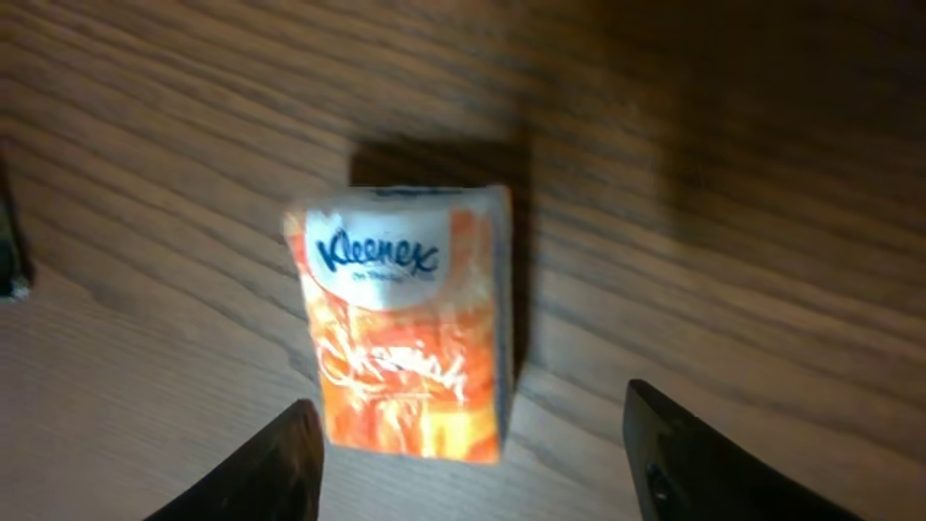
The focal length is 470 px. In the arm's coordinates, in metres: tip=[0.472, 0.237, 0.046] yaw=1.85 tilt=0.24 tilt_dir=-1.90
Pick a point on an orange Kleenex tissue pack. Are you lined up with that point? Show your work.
Orange Kleenex tissue pack: at (405, 326)
Spot straight below the gripper: (474, 379)
Offset right in the picture ≈ -0.017 m
Offset up in the picture ≈ 0.014 m
Picture right, in the arm's axes = (cos(yaw), sin(yaw)) = (cos(1.85), sin(1.85)) = (-0.276, 0.961)
Picture up, in the arm's axes = (-sin(yaw), cos(yaw)) = (-0.961, -0.276)
Move = offset right · picture right + offset up · picture up = -0.017 · (-0.276, 0.961) + 0.014 · (-0.961, -0.276) = (-0.009, -0.020) m
Goal = tip + move = (0.472, 0.237) + (-0.009, -0.020) = (0.463, 0.217) m
Length of the move = √((-0.009)² + (-0.020)²) = 0.022 m
Lined up (within 0.02 m)? 0.022 ≥ 0.02, so no
